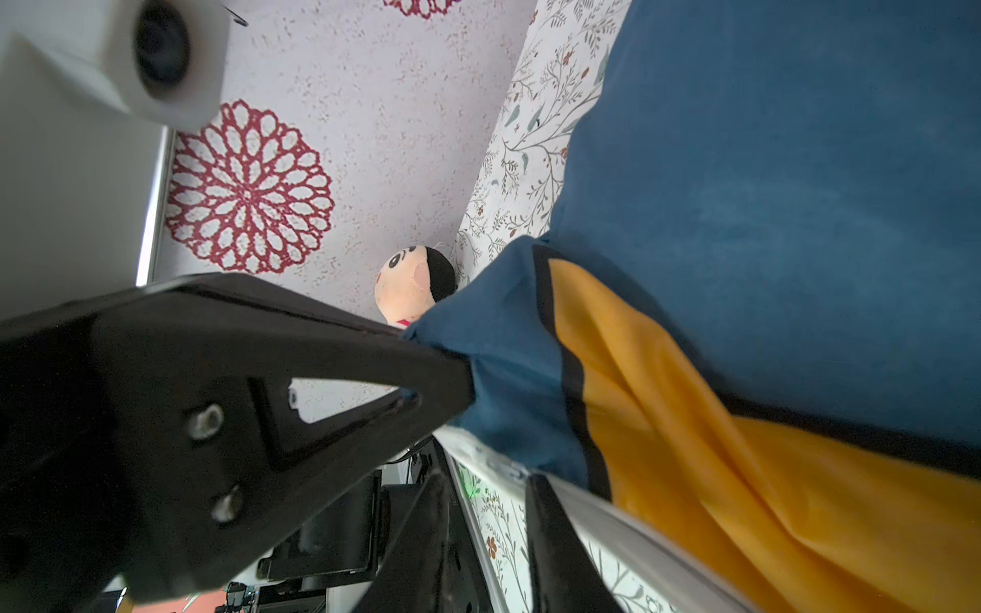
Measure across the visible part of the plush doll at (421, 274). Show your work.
Actual span ≈ 10.7 cm
Opposite edges: (378, 307), (445, 257)
Span in pixels = √((445 - 378)² + (307 - 257)²) = 84 px
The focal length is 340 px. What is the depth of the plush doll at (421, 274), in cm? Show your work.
Depth = focal length · actual span / span in pixels = 340 · 10.7 / 84 = 43.3 cm
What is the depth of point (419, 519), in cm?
7.5
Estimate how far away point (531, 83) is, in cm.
42.3
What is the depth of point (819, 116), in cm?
7.5
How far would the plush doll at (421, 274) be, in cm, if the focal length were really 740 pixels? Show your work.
Depth = focal length · actual span / span in pixels = 740 · 10.7 / 84 = 94.3 cm
